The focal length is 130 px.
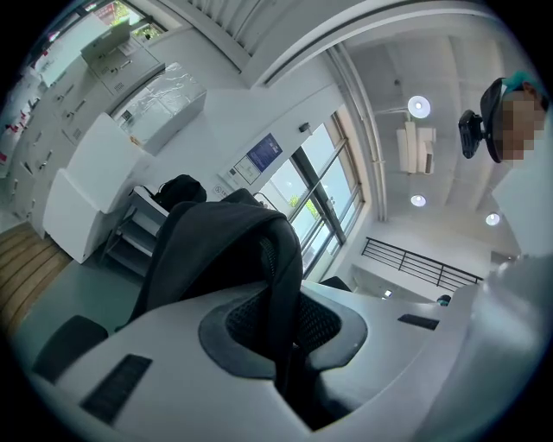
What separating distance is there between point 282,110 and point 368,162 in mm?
3268

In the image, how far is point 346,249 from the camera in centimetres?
390.4

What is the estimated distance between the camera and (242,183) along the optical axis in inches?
57.41

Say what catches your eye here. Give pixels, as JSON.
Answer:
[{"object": "dark strap", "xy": [278, 259]}]

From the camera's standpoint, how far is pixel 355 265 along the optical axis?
4.43 m

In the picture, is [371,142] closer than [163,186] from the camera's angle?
No

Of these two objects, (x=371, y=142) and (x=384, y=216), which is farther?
(x=384, y=216)

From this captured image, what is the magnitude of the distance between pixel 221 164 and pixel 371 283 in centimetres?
679.4

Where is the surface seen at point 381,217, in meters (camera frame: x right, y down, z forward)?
(4.387, 0.002, 4.727)

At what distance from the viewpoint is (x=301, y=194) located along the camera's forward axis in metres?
2.57

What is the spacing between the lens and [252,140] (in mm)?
1403

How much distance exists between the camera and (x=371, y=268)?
4.01m

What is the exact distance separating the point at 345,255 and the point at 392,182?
10.046 ft

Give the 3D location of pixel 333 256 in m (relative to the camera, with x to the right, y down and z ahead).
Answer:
(1.760, 1.286, 3.934)

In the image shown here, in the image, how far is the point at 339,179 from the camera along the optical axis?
10.666 ft

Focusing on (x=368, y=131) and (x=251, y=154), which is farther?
(x=368, y=131)

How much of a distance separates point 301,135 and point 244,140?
37.85 inches

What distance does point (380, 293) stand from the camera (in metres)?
4.86
